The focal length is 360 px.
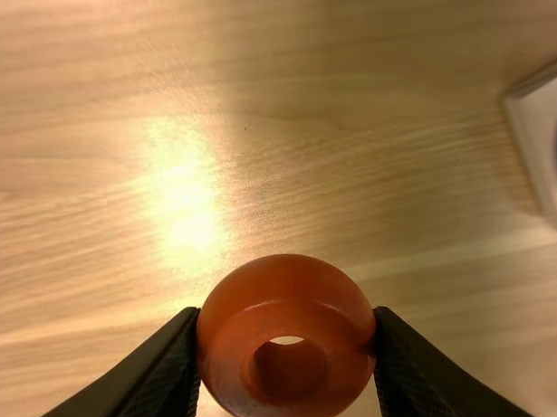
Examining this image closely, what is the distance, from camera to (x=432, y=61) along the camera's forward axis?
0.167m

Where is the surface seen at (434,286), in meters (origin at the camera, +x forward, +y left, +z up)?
(0.214, -0.095, -0.048)

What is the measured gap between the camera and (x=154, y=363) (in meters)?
0.066

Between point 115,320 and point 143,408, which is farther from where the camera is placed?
point 115,320

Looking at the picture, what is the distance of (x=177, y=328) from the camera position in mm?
80

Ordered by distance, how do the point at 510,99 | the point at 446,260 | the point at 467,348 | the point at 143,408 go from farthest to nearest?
the point at 467,348 > the point at 446,260 > the point at 510,99 > the point at 143,408

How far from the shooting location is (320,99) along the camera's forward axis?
0.559ft

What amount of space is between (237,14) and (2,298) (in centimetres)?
19.8

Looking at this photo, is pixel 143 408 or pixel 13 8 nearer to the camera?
pixel 143 408

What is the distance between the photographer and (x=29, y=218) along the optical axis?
0.600 feet

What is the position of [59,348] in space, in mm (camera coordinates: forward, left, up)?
(214, 132, -85)

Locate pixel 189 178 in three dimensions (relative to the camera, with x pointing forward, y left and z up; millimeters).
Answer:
(181, 45, 15)

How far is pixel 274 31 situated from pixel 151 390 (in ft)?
0.486

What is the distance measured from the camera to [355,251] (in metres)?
0.202

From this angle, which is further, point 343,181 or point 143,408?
point 343,181

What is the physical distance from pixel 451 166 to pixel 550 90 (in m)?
0.053

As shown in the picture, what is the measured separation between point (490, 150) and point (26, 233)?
0.816 feet

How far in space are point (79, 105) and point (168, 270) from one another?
0.311ft

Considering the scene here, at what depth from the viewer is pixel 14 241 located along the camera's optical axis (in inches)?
7.37

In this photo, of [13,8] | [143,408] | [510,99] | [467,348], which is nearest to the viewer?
[143,408]

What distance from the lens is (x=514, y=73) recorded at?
171 millimetres

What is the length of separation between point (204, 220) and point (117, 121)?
64mm

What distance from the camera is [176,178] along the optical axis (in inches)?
7.09
